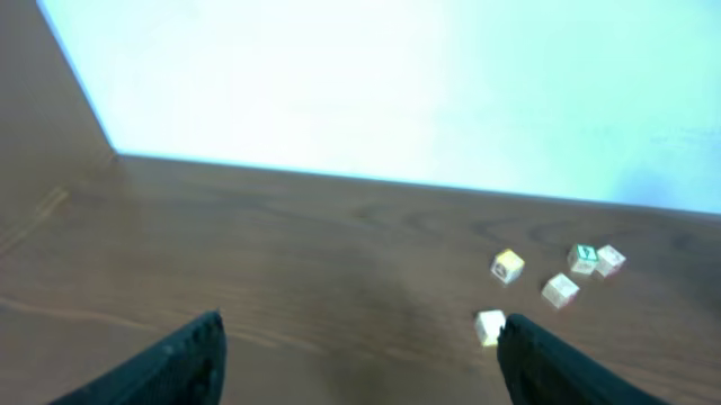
What's the camera's distance to the spot at (403, 287)? Answer in cm.

52.1 cm, roughly.

is the spot at (78, 219) behind the spot at (14, 315) depth-wise

Yes

distance from camera to the spot at (256, 156)? Answer in cm.

That's 70.2 cm.

In this picture, how far from the camera is the spot at (144, 111)? Answer in cm.

It's about 66.5 cm away.

What distance separates the spot at (399, 109) from the camera? Answer in cm.

Close to 59.5 cm.

What's the depth to the spot at (491, 77)? Answer in cm.

I'd estimate 53.8 cm.

